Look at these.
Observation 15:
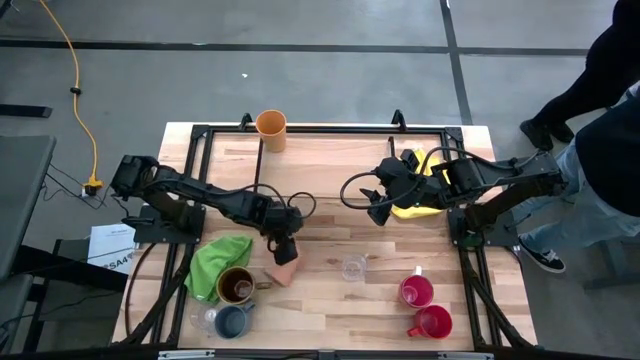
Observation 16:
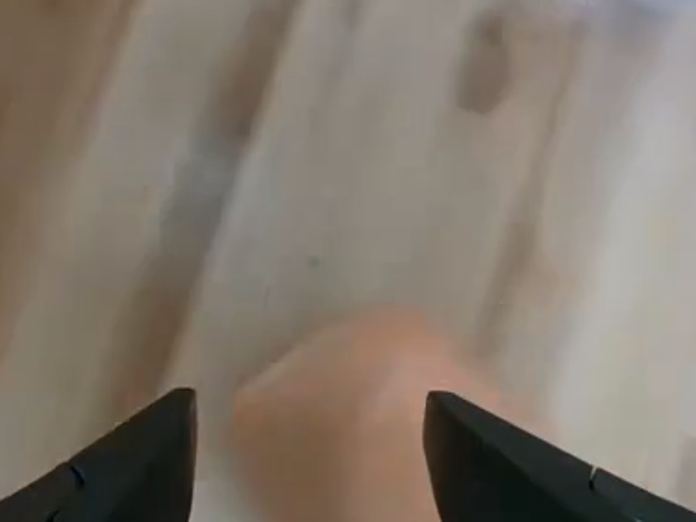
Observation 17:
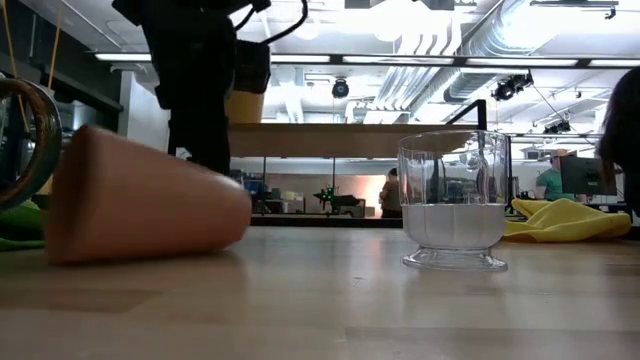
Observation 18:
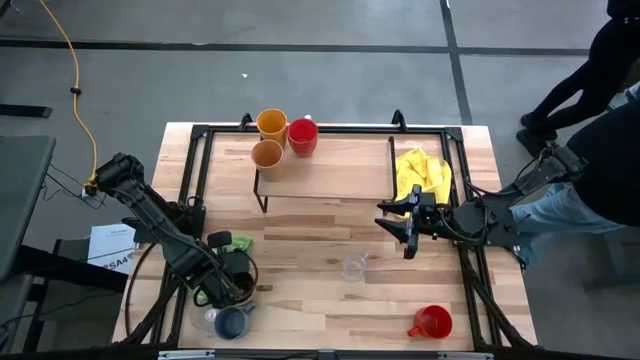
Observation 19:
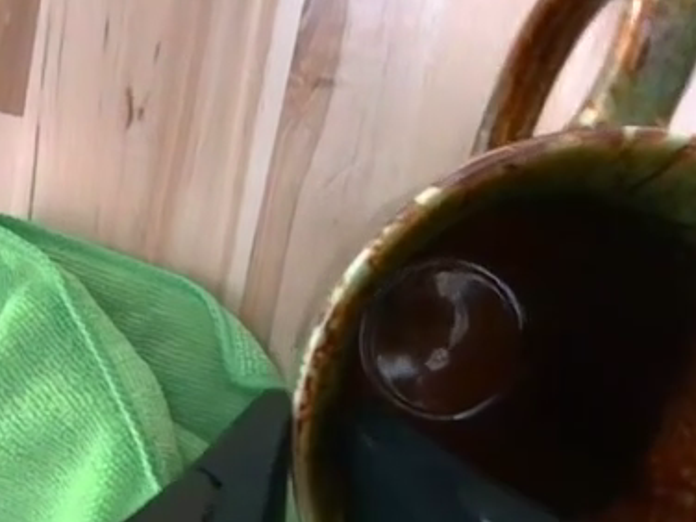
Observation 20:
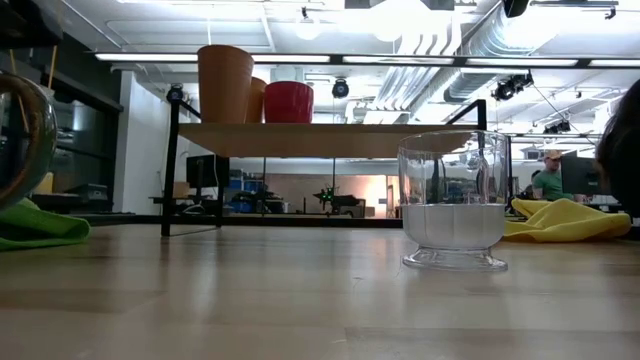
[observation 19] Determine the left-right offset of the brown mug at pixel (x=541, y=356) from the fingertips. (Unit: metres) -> 0.060 m right
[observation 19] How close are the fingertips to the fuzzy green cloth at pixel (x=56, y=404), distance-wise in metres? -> 0.105 m
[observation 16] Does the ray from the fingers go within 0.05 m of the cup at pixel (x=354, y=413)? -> yep
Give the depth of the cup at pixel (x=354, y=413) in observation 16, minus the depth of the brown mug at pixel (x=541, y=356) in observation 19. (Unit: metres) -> 0.030 m
